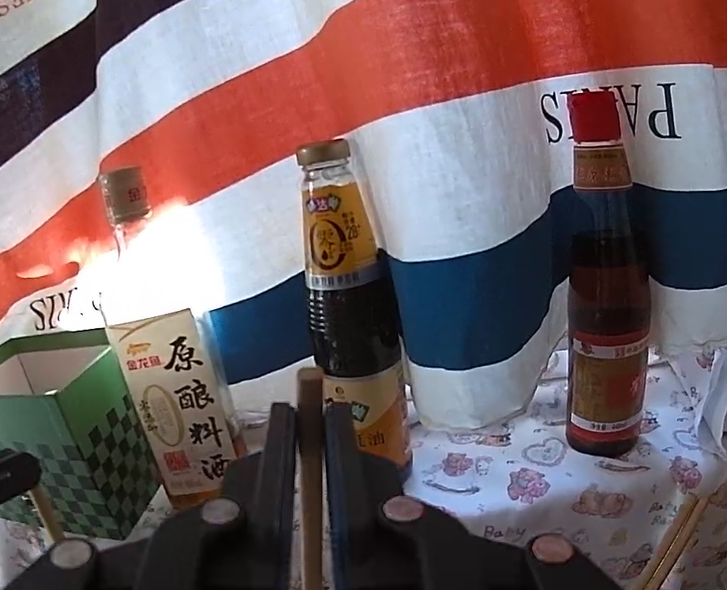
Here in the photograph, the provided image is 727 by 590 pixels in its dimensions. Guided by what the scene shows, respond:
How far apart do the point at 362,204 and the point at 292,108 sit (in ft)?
0.260

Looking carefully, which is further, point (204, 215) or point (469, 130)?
point (204, 215)

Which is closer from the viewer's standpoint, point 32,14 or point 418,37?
point 418,37

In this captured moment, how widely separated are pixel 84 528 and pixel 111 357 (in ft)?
0.461

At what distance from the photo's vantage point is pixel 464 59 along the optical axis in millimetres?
215

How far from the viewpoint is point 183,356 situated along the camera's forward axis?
0.949ft

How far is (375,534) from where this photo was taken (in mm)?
76

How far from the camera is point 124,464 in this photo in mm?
315

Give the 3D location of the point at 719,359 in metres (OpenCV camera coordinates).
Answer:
(0.271, 0.048, 0.289)

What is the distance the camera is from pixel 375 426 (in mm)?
311

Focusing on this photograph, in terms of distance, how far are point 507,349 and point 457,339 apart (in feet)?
0.098

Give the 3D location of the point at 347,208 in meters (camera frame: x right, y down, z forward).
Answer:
(-0.009, -0.051, 0.280)

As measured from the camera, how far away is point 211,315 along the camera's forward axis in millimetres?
338

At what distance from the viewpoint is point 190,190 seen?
0.301 metres

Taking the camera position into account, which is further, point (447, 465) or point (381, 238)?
point (447, 465)

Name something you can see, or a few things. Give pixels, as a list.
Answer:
- darker brown wooden chopstick (310, 541)

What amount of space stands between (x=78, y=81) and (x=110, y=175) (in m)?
0.123

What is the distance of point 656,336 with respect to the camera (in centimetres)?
29.4
